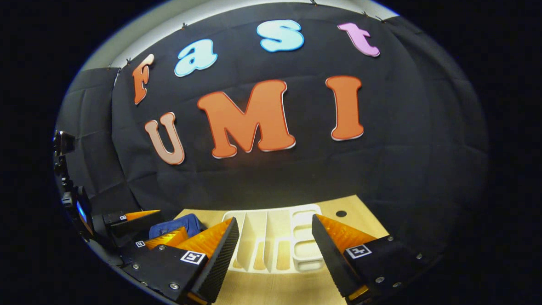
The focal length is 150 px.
Determine the distance from pixel (373, 197) to pixel (372, 128). Answer in centimetres.
42.6 cm.
What's the straight distance from pixel (385, 134) over to pixel (262, 134) (centimetres)?
53.8 cm.
Work out how far pixel (262, 134) is from the camera's viewpoint. Answer in centimetres.
52.0 cm.
Looking at this photo, would you say pixel (372, 128) is nearer to the camera than pixel (373, 197)?
Yes.
Tell me the distance between the camera and pixel (233, 144). Answer in centimetres.
53.9 cm.
What's the range from the camera to pixel (385, 134) (centimetres)?
50.9 cm.
Range to pixel (358, 153) (centimetres)?
54.4 cm.
What's the range from the camera to pixel (379, 120) (centimetres)?
49.1 cm.
